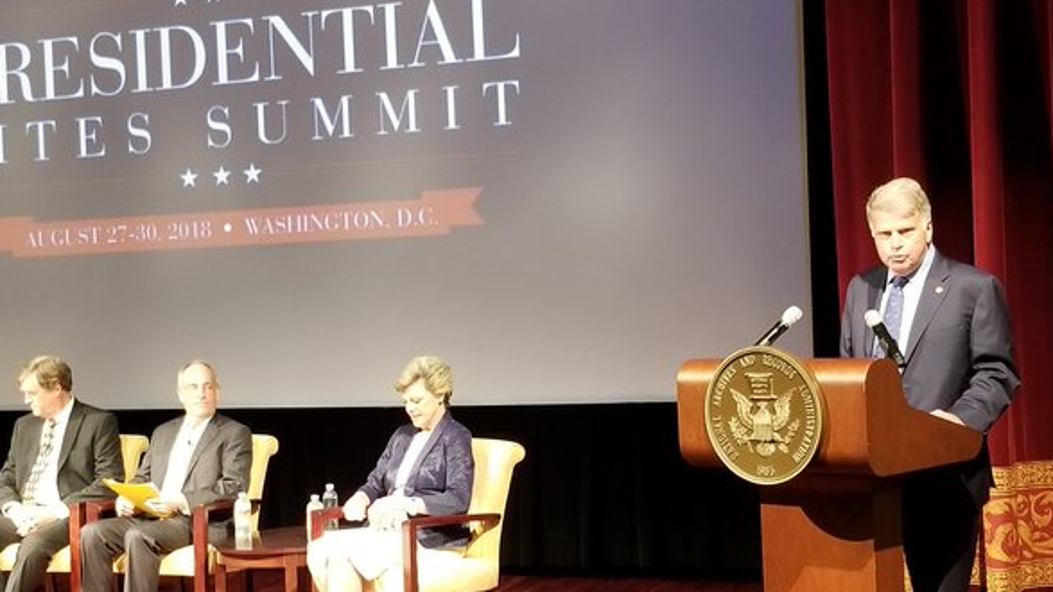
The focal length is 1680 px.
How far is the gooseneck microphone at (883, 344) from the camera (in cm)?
351.6
